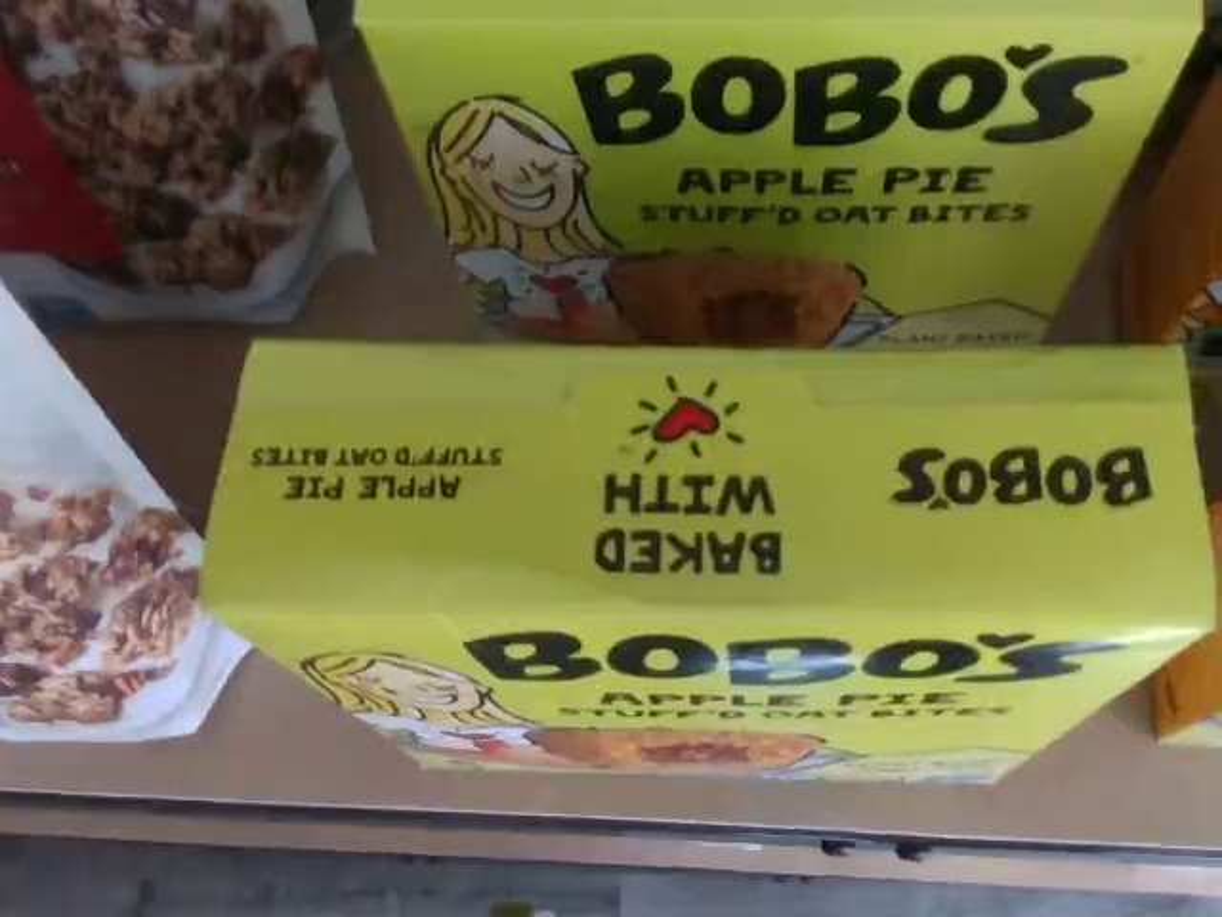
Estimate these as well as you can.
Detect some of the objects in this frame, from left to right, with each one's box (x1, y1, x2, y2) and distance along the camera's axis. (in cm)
1. white granola bag: [0, 287, 248, 741]; 27.4 cm
2. white granola bag: [0, 0, 372, 321]; 30.1 cm
3. yellow-green snack box: [204, 342, 1212, 781]; 17.6 cm
4. yellow-green snack box: [357, 0, 1201, 348]; 24.9 cm

